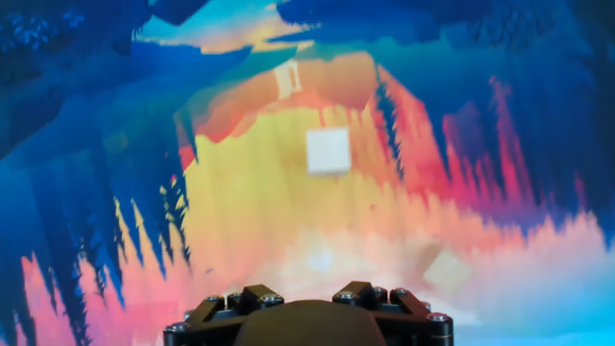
What's farther from the viewpoint: the surface at <558, 276> or the surface at <331, 140>? Answer in JSON.
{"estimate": "surface at <558, 276>"}
